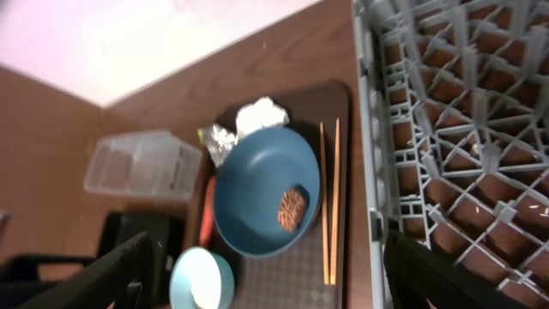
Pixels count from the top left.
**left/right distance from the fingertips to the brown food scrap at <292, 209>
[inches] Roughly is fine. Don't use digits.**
right by one inch

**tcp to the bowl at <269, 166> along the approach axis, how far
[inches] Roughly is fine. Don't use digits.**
fourteen inches

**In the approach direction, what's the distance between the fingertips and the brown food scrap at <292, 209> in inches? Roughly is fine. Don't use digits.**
eleven inches

